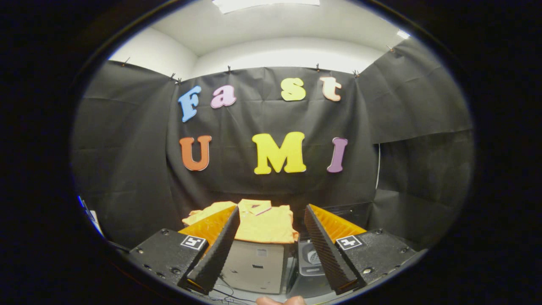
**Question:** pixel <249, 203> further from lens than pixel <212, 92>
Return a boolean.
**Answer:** false

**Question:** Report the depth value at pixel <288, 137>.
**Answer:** 0.925 meters

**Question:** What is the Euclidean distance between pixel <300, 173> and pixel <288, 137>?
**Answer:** 0.288 meters

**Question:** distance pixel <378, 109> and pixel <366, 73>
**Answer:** 0.400 meters

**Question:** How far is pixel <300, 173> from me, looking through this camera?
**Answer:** 0.935 meters

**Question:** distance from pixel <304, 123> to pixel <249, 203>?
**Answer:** 0.684 meters

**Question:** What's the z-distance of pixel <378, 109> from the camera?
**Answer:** 0.740 meters

